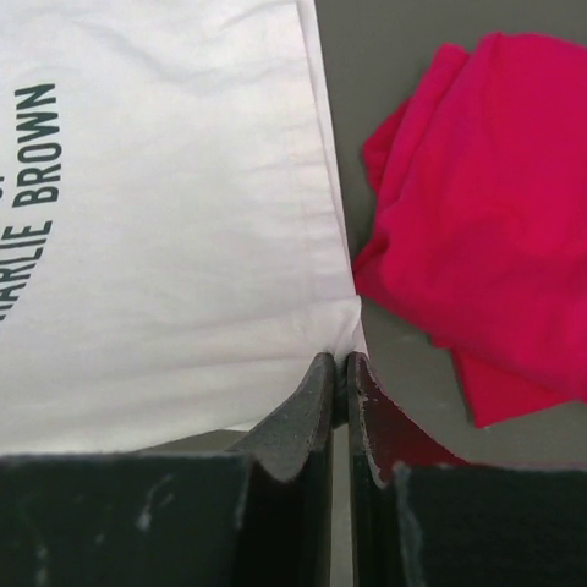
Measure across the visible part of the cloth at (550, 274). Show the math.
Physical size ≈ 21.5 cm
Endpoints: (550, 38), (550, 405)
Apparent size = 405 - 38 = 367 px
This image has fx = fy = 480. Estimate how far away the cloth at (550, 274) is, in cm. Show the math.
Distance = focal length × physical size / apparent size = 480 × 21.5 / 367 = 28.1 cm
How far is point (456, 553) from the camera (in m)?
0.030
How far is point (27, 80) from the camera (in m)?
0.291
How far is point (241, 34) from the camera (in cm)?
29.2
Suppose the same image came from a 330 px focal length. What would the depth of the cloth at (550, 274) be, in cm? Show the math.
Distance = focal length × physical size / apparent size = 330 × 21.5 / 367 = 19.3 cm
